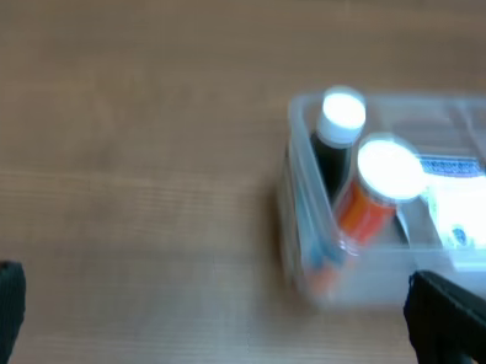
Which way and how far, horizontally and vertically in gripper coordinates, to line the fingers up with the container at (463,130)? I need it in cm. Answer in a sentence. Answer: The sideways and vertical offset from the gripper's axis to the container at (463,130) is 20.5 cm right and 6.2 cm down.
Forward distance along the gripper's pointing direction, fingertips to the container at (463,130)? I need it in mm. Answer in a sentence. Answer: Along the gripper's pointing direction, the container at (463,130) lies ahead of the fingertips by 228 mm.
